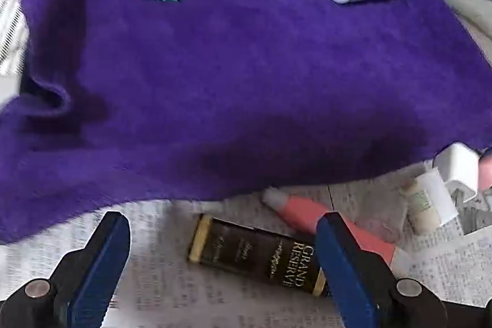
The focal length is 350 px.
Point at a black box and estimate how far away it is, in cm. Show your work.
Pixel: (256, 255)
Edges: (257, 280), (270, 231)
Apparent size = √((270 - 257)² + (280 - 231)²) = 51 px
Real size ≈ 2.2 cm
Depth = focal length × real size / apparent size = 350 × 2.2 / 51 = 15.1 cm
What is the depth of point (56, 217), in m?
0.140
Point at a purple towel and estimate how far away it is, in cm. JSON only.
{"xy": [228, 85], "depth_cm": 20.0}
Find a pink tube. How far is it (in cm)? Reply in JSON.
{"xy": [309, 212], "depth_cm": 16.3}
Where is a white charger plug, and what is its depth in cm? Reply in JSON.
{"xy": [461, 169], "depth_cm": 17.9}
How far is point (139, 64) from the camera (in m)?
0.195
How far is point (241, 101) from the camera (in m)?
0.196
